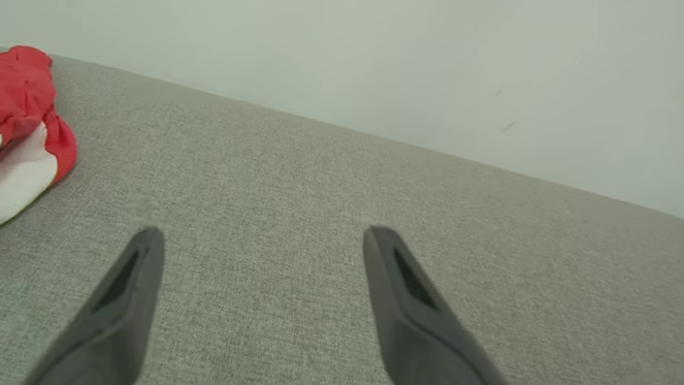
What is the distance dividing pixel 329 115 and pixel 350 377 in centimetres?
43.2

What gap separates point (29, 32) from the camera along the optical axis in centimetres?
53.0

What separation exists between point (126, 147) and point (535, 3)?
468mm

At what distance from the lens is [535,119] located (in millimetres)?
638

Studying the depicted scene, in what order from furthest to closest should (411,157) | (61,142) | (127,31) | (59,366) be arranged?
(127,31)
(411,157)
(61,142)
(59,366)

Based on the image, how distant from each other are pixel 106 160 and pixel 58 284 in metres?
0.10

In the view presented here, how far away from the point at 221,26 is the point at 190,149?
28.1 cm

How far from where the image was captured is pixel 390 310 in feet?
0.29

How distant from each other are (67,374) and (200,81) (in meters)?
0.55

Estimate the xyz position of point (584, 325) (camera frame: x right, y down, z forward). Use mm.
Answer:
(130, 73, 296)

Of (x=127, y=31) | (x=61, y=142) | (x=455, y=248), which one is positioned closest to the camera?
(x=61, y=142)

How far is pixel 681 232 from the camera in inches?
19.38

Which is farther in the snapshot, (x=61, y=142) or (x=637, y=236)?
(x=637, y=236)

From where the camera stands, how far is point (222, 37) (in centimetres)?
55.7

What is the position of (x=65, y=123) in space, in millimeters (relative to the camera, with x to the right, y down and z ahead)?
(-167, -42, 281)

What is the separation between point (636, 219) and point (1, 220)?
0.49 m

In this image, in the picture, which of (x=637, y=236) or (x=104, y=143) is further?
(x=637, y=236)

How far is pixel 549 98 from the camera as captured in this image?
0.63m

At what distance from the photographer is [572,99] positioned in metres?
0.63

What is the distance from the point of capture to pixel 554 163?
0.67 m

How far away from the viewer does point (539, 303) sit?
11.78 inches

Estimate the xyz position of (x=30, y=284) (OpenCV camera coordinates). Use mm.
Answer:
(-132, 40, 194)

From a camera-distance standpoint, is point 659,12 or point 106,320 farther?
point 659,12
